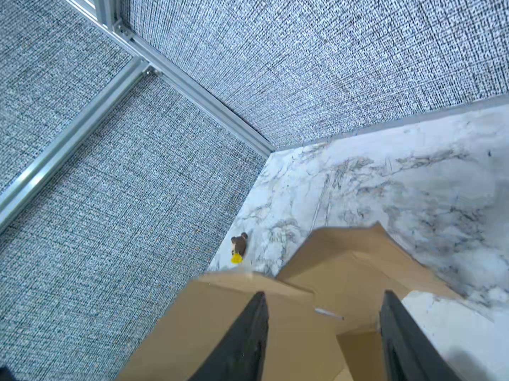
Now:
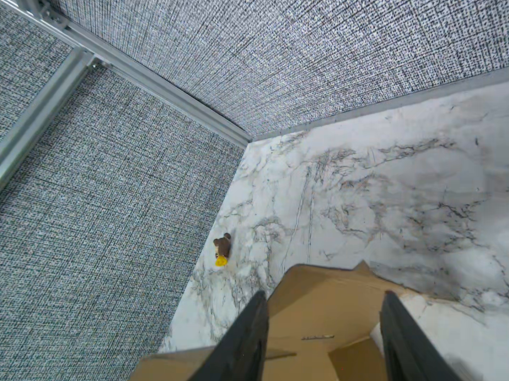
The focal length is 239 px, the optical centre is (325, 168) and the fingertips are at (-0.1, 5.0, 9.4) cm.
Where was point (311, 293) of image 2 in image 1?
[329, 262]
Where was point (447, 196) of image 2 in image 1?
[459, 202]
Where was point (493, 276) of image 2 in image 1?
[500, 274]
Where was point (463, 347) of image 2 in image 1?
[468, 340]
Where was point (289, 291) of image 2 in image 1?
[307, 258]
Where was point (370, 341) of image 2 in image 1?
[376, 334]
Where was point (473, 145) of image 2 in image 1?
[486, 156]
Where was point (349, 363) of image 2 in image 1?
[357, 352]
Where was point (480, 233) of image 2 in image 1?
[489, 235]
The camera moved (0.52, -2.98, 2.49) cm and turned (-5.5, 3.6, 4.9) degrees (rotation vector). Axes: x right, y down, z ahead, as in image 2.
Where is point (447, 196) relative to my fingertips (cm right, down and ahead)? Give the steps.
Same point in image 1: (459, 202)
Lens distortion: small
Without the rotation = (459, 202) rotated by (5.5, -3.6, -4.9) degrees = (440, 168)
Shift in y = 168 - 196 = -28 px
Pixels from centre = 168 - 168 = 0 px
Depth = (focal length × move down - pixels from centre × move ahead) / shift = (239 × (-2.98) - 0 × 2.49) / (-28) = (-712.22 - 0) / (-28) = -712.22 / (-28) = 25.4 cm
Right of the camera ≈ 13.0 cm
Down from the camera ≈ 2.8 cm
Offset = (right, down, depth) - fingertips = (13.0, 2.8, 25.4) - (-0.1, 5.0, 9.4) = (13.1, -2.2, 16.0) cm
Would closing now pinch that exact spot? no
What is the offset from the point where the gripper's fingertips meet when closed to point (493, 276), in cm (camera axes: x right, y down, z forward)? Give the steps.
Same point in image 1: (500, 274)
Lens distortion: small
Without the rotation = (500, 274) rotated by (5.5, -3.6, -4.9) degrees = (479, 230)
Shift in y = 230 - 276 = -46 px
Pixels from centre = 230 - 168 = 62 px
Depth = (focal length × move down - pixels from centre × move ahead) / shift = (239 × (-2.98) - 62 × 2.49) / (-46) = (-712.22 - 154.38) / (-46) = -866.6 / (-46) = 18.8 cm
Right of the camera ≈ 13.3 cm
Down from the camera ≈ 8.0 cm
Offset = (right, down, depth) - fingertips = (13.3, 8.0, 18.8) - (-0.1, 5.0, 9.4) = (13.4, 3.0, 9.4) cm
Would closing now pinch that exact spot? no
